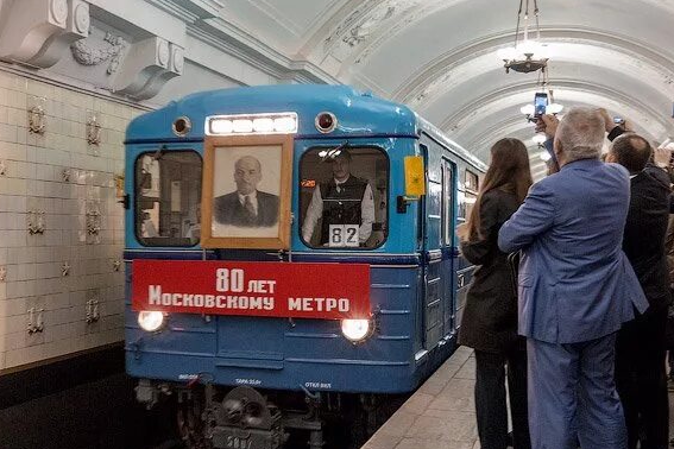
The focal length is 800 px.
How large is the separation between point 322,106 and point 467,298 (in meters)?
2.04

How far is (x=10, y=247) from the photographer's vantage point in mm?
6507

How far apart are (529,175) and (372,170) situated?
1.58 metres

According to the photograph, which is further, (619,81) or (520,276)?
(619,81)

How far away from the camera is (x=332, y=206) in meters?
6.09

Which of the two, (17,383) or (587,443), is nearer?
(587,443)

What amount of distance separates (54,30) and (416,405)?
4.36 metres

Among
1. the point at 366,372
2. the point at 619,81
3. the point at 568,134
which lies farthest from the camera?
the point at 619,81

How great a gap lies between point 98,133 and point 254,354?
3223mm

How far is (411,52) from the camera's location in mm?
17505

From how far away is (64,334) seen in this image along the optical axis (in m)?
7.28

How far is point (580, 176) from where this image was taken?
3.97 m

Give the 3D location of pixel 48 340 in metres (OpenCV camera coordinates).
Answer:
(-2.64, 1.06, 7.04)

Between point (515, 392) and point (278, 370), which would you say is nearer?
point (515, 392)

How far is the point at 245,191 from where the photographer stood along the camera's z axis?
6039 millimetres

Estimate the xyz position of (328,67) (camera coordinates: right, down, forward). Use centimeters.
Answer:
(-17, -279, 1439)

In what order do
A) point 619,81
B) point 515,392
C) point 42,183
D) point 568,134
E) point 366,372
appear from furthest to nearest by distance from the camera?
point 619,81 > point 42,183 > point 366,372 > point 515,392 > point 568,134

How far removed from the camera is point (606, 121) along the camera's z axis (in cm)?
421

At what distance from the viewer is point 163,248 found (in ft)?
20.8

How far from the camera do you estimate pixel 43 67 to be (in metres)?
6.86

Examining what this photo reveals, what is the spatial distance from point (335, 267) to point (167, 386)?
5.75 feet

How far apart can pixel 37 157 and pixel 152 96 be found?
2288mm

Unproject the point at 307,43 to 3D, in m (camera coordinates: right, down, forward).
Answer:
(-0.50, -2.93, 13.10)
